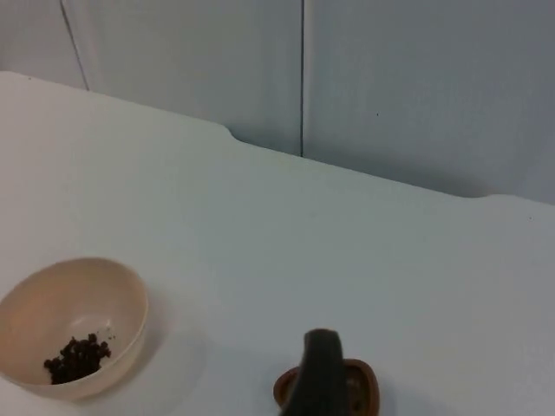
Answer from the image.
What's the 3D distance the spot at pixel (x=316, y=16) to the spot at pixel (x=159, y=196) in centimeters? 30.2 centimeters
100 centimeters — is the spot at pixel (x=133, y=86) closer than that to the camera? (Y/N) Y
Measure how far the spot at pixel (x=133, y=86) and the spot at pixel (x=367, y=148) are from each other. Give it in centimeters. 39.1 centimeters
How far off is the spot at pixel (x=184, y=127) from whoever took this picture in centimeters? 82.8 centimeters
